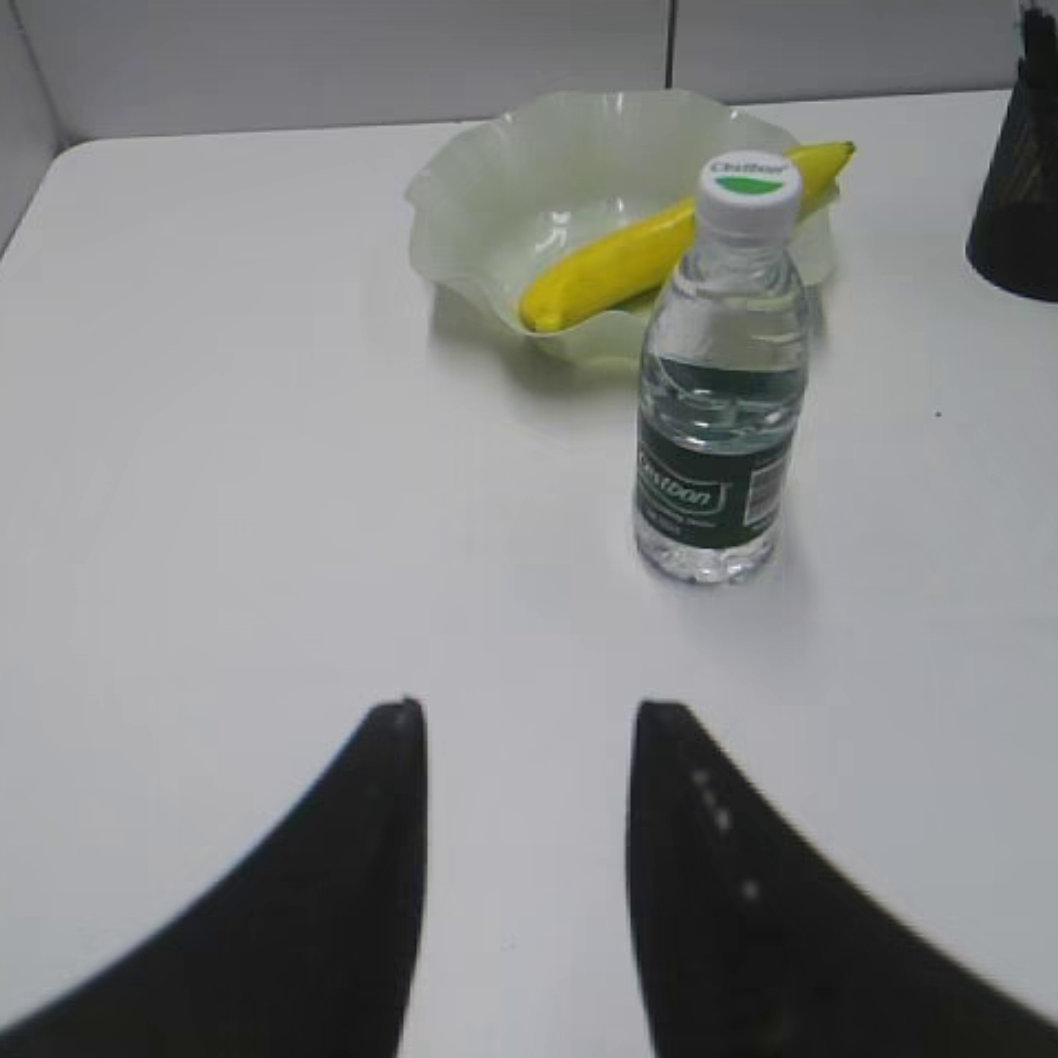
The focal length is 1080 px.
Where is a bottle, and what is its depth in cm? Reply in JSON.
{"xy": [728, 331], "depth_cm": 34.9}
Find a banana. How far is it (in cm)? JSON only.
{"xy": [629, 263], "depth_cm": 53.7}
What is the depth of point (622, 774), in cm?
38.3
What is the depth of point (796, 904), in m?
0.078
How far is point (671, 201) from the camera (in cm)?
61.1
